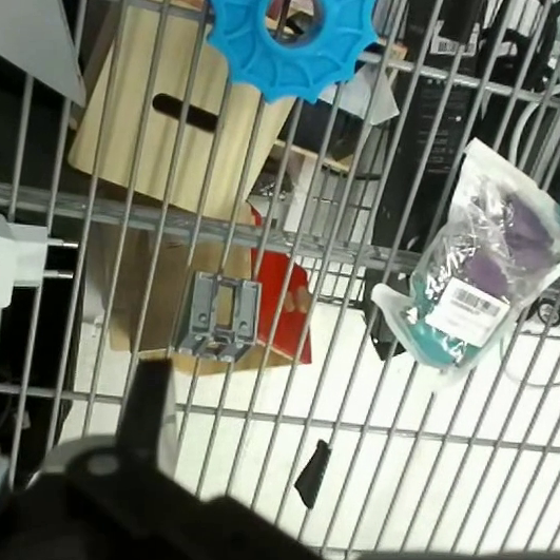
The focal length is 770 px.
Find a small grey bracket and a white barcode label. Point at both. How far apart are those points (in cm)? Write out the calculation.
Small grey bracket: at (218, 315), depth ≈ 45.9 cm
White barcode label: at (469, 311), depth ≈ 46.5 cm
Offset in the image plane ≈ 15.1 cm
Depth offset = 46.5 - 45.9 = 0.6 cm
Distance = sqrt(offset in the image plane^2 + depth offset^2) = sqrt(15.1^2 + 0.6^2) = 15.1 cm
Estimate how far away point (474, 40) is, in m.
0.442
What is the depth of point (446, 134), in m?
0.461
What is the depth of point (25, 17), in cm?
34.1
